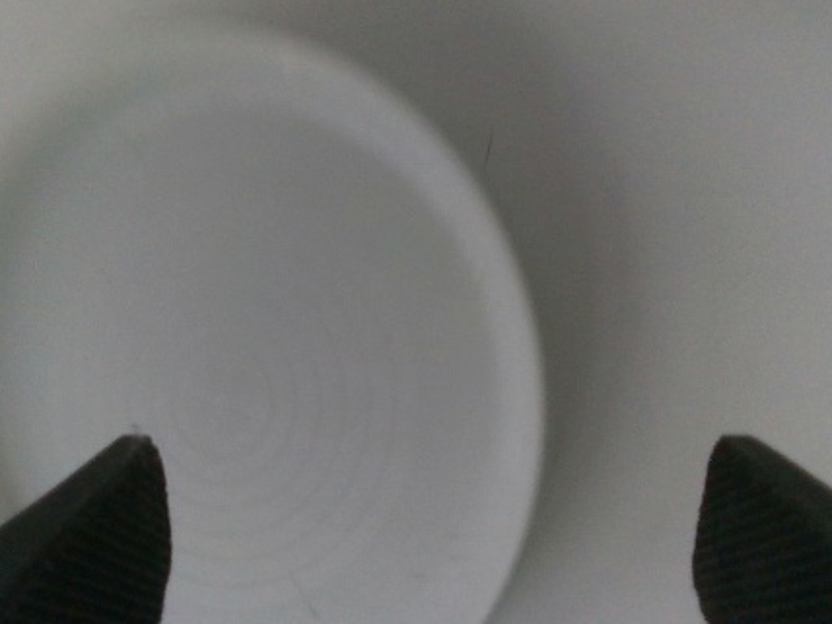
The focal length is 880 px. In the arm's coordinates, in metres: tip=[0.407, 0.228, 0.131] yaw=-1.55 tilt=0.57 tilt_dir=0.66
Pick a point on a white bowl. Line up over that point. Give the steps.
White bowl: at (226, 284)
Where the gripper would land: (577, 434)
Gap right in the picture: about -0.096 m
Gap up in the picture: about 0.040 m
Picture right, in the arm's axes = (cos(yaw), sin(yaw)) = (cos(-1.55), sin(-1.55)) = (0.021, -1.000)
Picture up, in the arm's axes = (-sin(yaw), cos(yaw)) = (1.000, 0.021)
Move = gap right * picture right + gap up * picture up = -0.096 * (0.021, -1.000) + 0.040 * (1.000, 0.021) = (0.038, 0.097) m
New position = tip + move = (0.407, 0.228) + (0.038, 0.097) = (0.445, 0.325) m
Length of the move = sqrt(0.038^2 + 0.097^2) = 0.104 m
Lined up before the move (within 0.02 m)? 0.104 >= 0.02, so no
